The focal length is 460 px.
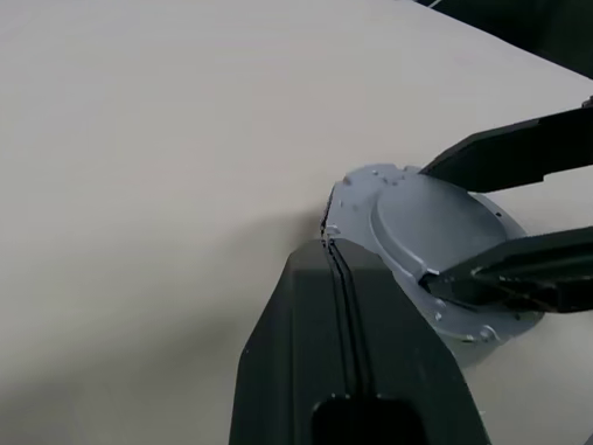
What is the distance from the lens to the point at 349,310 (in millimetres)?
69

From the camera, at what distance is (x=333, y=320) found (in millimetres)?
67

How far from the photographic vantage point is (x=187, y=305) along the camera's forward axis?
0.171m

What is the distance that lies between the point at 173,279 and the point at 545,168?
15.6 cm

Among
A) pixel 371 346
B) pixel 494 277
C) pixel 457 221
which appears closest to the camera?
pixel 371 346

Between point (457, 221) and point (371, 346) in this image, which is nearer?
point (371, 346)

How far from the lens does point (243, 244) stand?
0.202 meters

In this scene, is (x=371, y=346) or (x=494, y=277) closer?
(x=371, y=346)

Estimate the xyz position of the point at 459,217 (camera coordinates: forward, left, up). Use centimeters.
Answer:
(18.2, -6.4, 0.2)

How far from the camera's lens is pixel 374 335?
6.4 centimetres

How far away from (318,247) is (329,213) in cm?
7.9

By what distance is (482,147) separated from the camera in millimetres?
192

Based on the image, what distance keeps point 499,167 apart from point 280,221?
99 mm

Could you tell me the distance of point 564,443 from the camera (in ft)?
0.506

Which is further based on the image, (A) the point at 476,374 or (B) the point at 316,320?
(A) the point at 476,374

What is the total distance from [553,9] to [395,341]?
1.029 meters

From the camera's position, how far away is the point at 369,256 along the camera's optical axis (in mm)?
86

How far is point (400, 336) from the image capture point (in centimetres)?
6.5

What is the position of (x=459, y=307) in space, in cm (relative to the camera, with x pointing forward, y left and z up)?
(14.7, -5.1, -2.7)

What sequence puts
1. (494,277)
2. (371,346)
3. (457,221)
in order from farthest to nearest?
(457,221)
(494,277)
(371,346)

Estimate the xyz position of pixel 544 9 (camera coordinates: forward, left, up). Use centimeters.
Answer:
(88.3, -47.7, 40.9)
